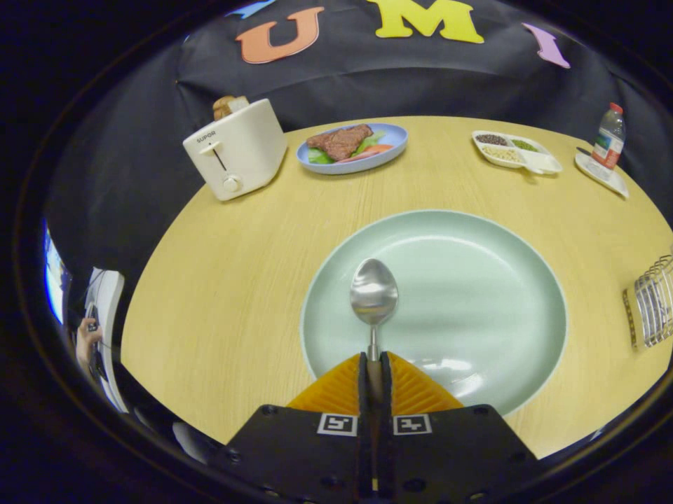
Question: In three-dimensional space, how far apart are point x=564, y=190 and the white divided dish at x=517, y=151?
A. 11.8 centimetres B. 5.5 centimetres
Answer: A

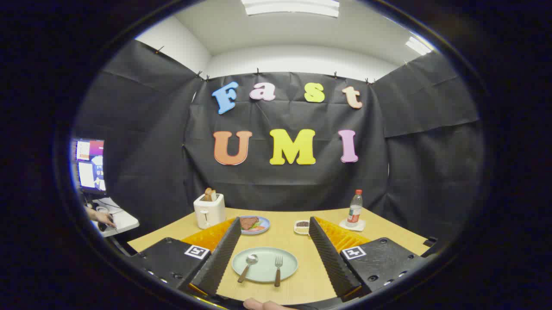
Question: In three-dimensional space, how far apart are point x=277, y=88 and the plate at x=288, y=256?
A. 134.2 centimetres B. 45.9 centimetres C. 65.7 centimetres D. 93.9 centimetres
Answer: A

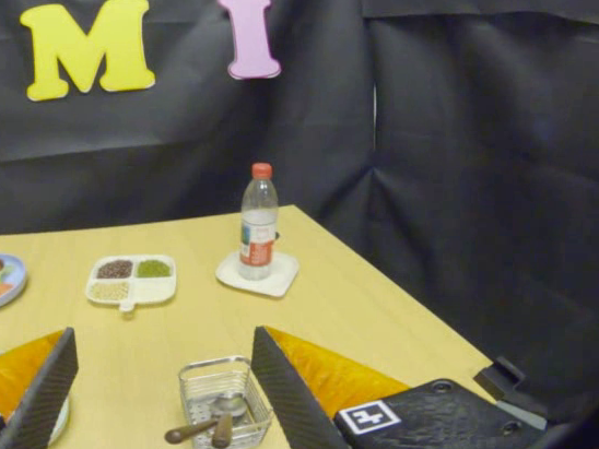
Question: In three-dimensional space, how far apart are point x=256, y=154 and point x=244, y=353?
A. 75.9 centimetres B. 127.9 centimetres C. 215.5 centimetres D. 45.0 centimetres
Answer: A

